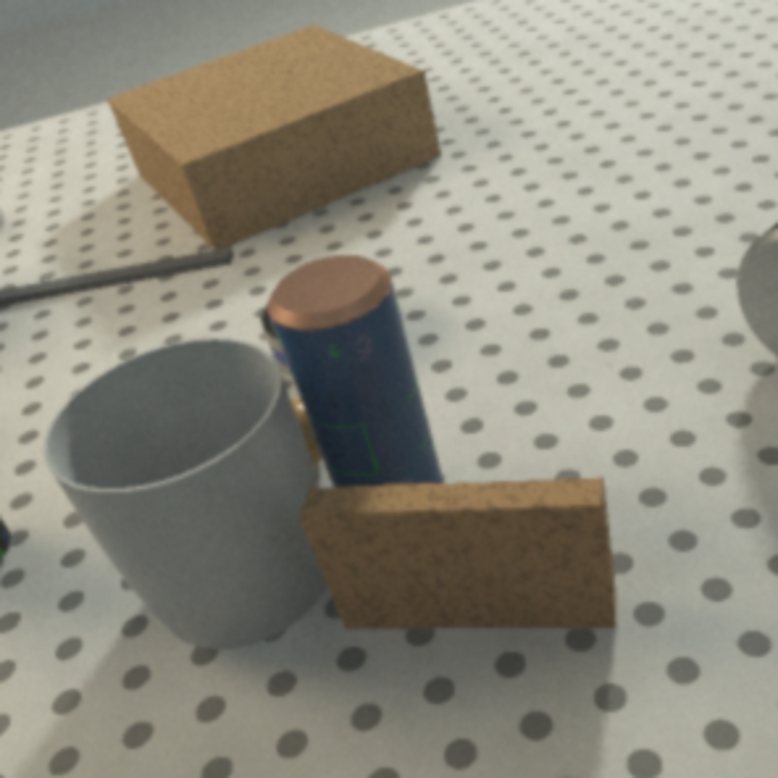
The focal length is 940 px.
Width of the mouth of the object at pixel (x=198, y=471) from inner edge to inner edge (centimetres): 9.6
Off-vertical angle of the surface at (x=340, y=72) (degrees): 90
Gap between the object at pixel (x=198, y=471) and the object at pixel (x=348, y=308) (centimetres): 0.4
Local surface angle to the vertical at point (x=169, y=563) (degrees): 2
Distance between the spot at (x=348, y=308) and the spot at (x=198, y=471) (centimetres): 8.6
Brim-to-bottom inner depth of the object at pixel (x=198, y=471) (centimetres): 9.9
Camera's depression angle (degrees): 35
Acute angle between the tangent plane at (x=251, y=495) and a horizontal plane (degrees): 89
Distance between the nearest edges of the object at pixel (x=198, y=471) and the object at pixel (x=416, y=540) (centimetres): 1.1
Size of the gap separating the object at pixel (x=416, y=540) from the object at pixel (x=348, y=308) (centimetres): 3.2
